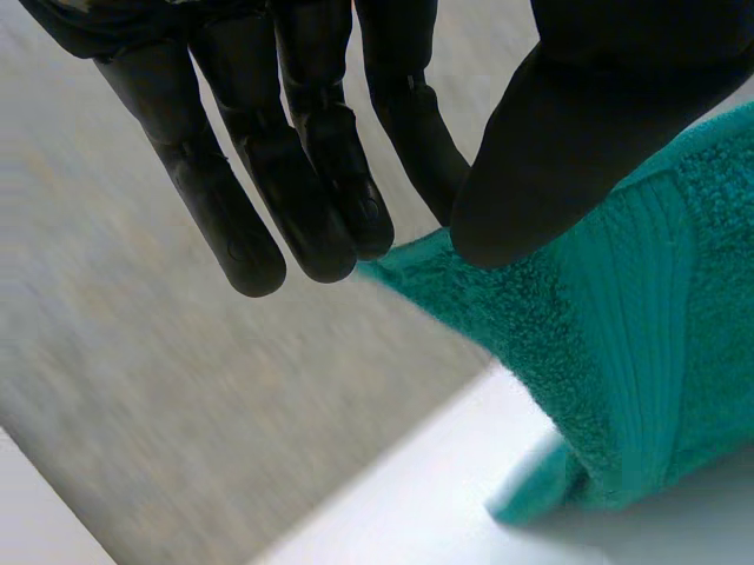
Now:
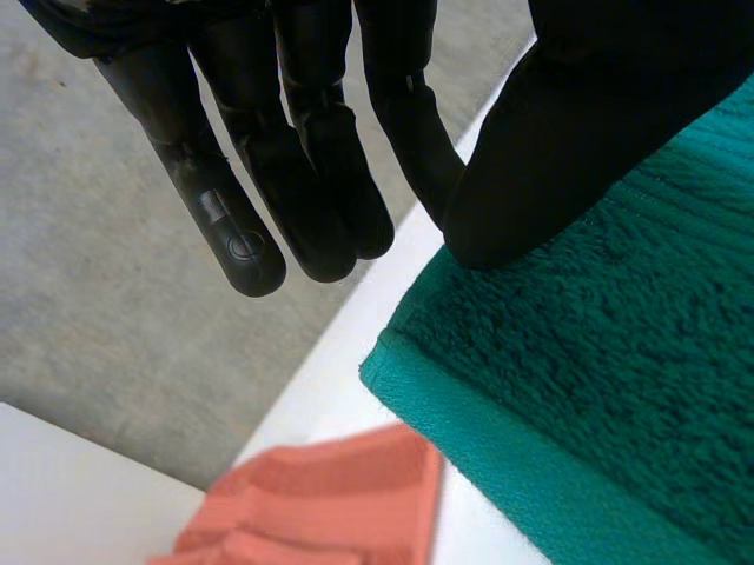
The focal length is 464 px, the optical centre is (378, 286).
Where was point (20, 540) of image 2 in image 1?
out of view
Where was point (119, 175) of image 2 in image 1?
[218, 331]
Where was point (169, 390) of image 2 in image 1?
[180, 514]
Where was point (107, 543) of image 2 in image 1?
out of view
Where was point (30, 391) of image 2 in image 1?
[71, 479]
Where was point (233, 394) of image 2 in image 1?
[231, 535]
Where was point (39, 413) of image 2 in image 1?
[68, 502]
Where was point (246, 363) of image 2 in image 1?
[252, 509]
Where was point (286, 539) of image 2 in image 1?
out of view
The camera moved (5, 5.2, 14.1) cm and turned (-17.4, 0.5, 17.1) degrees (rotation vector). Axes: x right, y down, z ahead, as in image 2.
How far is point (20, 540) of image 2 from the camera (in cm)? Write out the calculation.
Same point in image 1: out of view, so can't triangulate
Depth by eye ≈ 37.7 cm
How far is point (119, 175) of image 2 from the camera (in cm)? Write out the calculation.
Same point in image 1: (218, 331)
Lens distortion: small
Corrected for the turn = (218, 331) rotated by (17.4, -0.5, -17.1) degrees = (213, 237)
Disparity in x = 213 - 119 = 94 px
Pixels from centre = 213 - 378 = -165 px
Depth = (focal length × move right - pixels from centre × move ahead) / disparity = (464 × 5 - (-165) × 14.1) / 94 = (2320 - (-2326.5)) / 94 = 4646.5 / 94 = 49.4 cm
